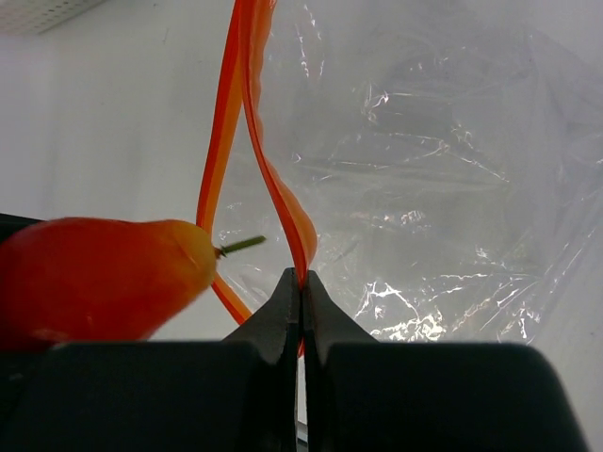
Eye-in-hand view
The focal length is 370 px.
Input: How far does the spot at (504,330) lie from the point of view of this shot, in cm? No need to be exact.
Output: Roughly 27 cm
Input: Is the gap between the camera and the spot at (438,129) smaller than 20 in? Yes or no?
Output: Yes
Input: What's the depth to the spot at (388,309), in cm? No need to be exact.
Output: Roughly 30 cm
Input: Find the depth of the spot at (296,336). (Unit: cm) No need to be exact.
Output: Roughly 9 cm
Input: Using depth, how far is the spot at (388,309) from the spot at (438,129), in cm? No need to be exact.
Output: Roughly 15 cm
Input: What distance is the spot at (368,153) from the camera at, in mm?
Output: Roughly 294 mm
